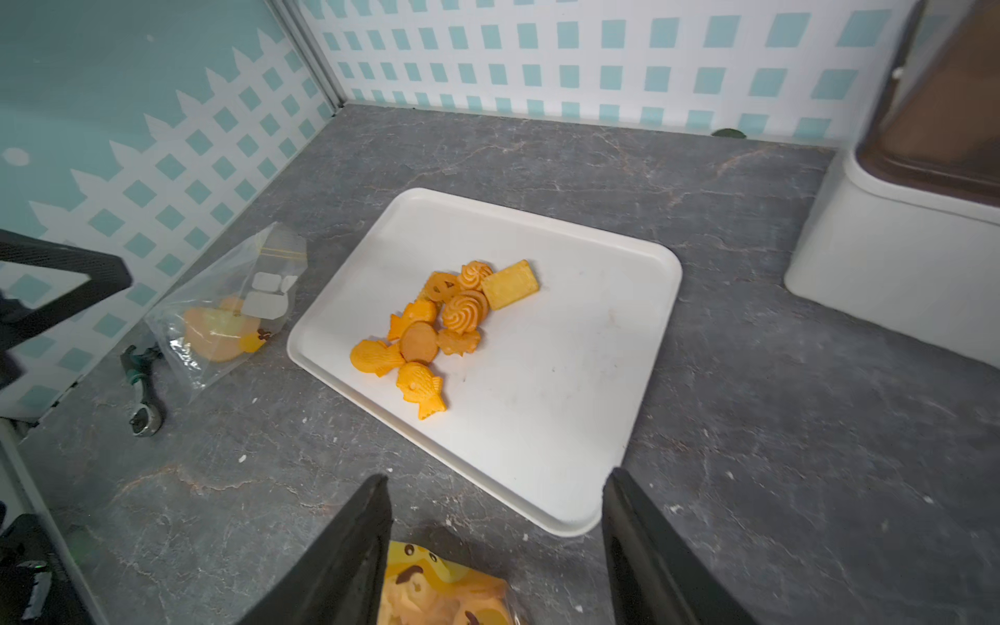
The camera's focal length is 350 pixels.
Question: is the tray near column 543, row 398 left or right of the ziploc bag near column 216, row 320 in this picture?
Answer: Right.

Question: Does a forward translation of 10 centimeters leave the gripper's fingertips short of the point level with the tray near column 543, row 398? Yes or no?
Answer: Yes.

